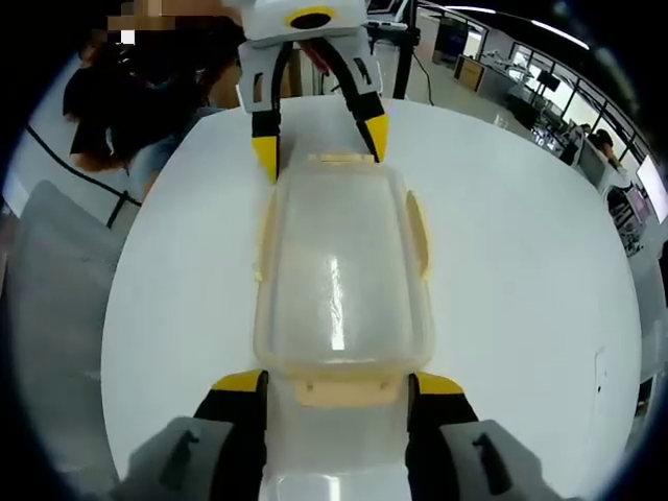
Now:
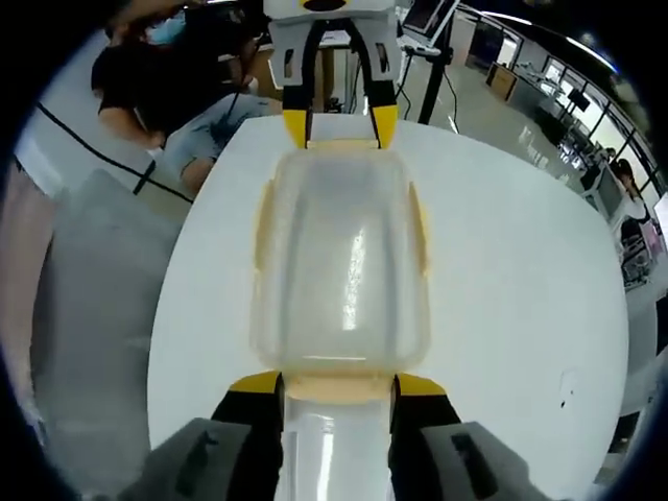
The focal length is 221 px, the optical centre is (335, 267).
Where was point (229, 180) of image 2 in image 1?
[177, 177]
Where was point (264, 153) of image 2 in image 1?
[217, 144]
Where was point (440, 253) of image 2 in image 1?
[444, 230]
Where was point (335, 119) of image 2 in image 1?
[298, 102]
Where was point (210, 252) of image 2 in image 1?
[151, 261]
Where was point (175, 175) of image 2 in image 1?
[140, 190]
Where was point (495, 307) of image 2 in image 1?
[520, 292]
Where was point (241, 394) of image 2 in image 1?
on the gripper
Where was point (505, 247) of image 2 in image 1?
[515, 220]
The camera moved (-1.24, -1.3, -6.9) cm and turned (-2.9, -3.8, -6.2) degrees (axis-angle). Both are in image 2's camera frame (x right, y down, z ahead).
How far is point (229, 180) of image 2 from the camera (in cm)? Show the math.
Match in image 1: (177, 177)
Lens distortion: too large to triangulate
Estimated depth ≈ 28.0 cm
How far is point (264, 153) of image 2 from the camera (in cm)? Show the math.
Match in image 1: (217, 144)
Lens distortion: too large to triangulate
Estimated depth ≈ 29.9 cm
